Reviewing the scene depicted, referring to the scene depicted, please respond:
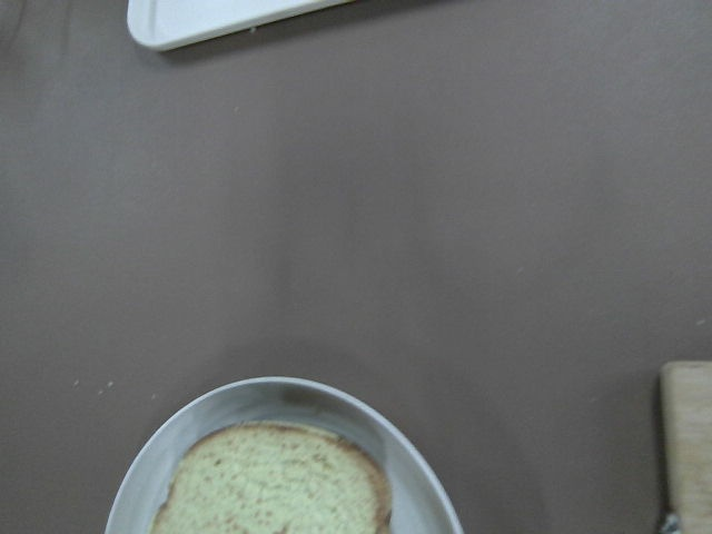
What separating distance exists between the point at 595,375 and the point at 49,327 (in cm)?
34.4

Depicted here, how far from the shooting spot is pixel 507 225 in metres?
0.266

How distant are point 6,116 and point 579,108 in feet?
1.409

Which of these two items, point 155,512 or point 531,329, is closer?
point 531,329

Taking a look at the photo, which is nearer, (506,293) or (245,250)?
(506,293)

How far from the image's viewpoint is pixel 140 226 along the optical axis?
0.346 metres

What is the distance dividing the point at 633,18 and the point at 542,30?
45mm

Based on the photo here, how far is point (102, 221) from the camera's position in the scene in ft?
1.175

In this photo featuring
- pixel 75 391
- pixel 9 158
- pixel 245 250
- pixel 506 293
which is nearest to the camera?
pixel 506 293

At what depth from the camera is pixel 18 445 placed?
0.344 metres

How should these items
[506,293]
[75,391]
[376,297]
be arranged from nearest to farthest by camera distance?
[506,293]
[376,297]
[75,391]

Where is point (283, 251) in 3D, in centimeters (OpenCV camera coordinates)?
(-4.4, -0.8, 30.6)

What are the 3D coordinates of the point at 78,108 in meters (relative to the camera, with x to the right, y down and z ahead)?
(-0.211, -0.119, 0.389)

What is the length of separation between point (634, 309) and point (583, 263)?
0.031 metres

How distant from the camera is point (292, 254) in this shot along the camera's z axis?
0.997ft

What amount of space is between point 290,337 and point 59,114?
26.8cm

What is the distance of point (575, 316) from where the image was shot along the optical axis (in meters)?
0.246

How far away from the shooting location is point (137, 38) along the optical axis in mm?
364

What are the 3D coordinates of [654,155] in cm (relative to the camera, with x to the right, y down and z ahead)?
(14.4, -5.3, 24.9)

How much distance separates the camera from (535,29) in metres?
0.281

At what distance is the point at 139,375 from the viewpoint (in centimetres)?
32.3

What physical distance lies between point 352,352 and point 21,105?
347 millimetres

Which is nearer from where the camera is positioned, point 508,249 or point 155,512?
point 508,249
